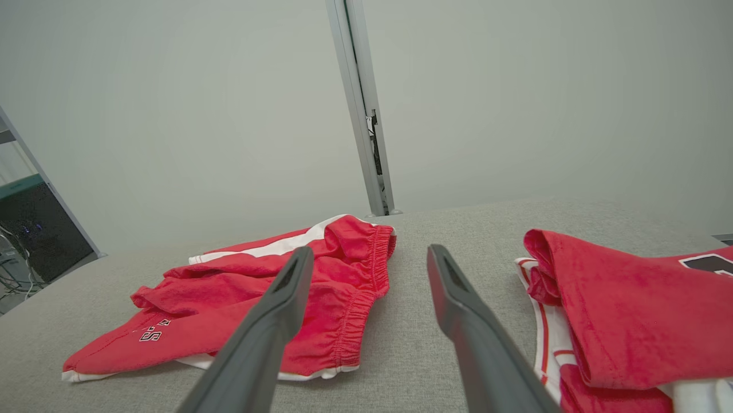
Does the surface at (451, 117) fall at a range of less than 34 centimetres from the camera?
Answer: nope
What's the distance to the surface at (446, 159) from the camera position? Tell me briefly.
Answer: The surface at (446, 159) sits about 68.9 centimetres away.
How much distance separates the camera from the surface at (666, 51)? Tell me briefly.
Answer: I'd estimate 51.6 centimetres.
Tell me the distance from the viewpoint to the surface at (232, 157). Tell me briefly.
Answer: 73.3 centimetres or so.
